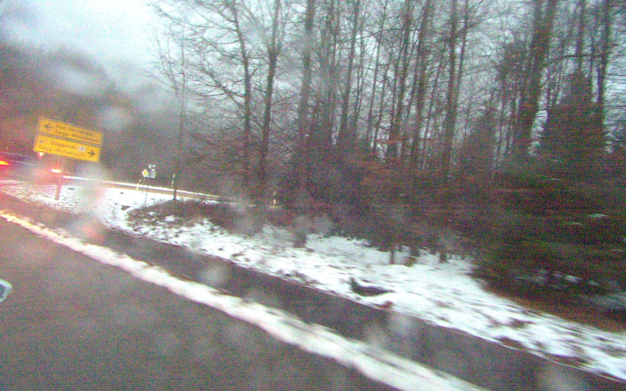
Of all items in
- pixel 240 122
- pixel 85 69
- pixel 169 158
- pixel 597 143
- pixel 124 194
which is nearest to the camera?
pixel 85 69

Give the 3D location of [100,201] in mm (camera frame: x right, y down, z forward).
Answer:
(-12355, -166, 18560)

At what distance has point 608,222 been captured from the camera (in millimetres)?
6175

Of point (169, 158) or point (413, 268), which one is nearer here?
point (413, 268)

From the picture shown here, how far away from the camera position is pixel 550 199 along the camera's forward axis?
7.23 meters

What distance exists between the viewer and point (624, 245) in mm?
5923

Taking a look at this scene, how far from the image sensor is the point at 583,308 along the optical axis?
21.4 feet

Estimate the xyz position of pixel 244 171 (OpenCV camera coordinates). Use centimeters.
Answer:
(-306, -137, 1415)

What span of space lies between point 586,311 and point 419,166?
19.7ft

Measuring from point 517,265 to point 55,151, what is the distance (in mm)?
16598

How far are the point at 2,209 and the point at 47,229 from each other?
3.53 m

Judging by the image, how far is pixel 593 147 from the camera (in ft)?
22.4

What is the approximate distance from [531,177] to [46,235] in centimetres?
1066

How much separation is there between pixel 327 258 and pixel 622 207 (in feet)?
22.0

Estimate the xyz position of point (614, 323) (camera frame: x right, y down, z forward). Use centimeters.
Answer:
(542, 206, 581)

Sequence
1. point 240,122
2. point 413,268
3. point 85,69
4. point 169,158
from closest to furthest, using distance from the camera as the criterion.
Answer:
point 85,69 → point 413,268 → point 240,122 → point 169,158

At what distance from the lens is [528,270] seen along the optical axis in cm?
662

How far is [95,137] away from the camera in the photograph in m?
14.1

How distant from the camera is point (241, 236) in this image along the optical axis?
11.7 m

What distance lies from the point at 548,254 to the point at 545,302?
105cm

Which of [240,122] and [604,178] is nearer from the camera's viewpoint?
[604,178]

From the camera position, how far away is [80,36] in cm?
137

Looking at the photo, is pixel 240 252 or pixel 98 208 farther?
pixel 98 208
